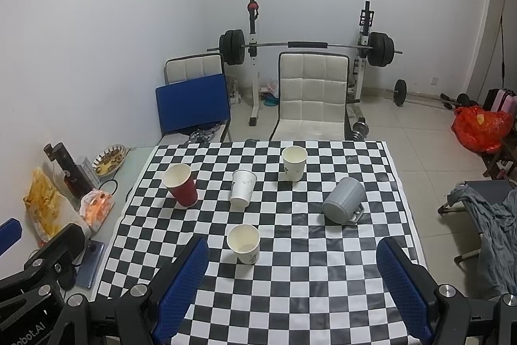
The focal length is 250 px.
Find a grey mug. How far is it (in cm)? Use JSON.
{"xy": [343, 206], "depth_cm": 60.9}
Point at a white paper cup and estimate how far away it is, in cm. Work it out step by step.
Location: (243, 188)
Opposite edges: (239, 207), (246, 169)
Size in pixels = √((246 − 239)² + (207 − 169)²) = 39 px
True size ≈ 10.6 cm
Depth = focal length × true size / size in pixels = 250 × 10.6 / 39 = 67.9 cm
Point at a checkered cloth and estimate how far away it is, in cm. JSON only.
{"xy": [305, 302], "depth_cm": 50.6}
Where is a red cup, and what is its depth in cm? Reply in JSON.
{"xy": [181, 184], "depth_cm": 60.8}
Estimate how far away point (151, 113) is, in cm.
129.6
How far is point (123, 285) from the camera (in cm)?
50.0
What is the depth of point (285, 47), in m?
2.21
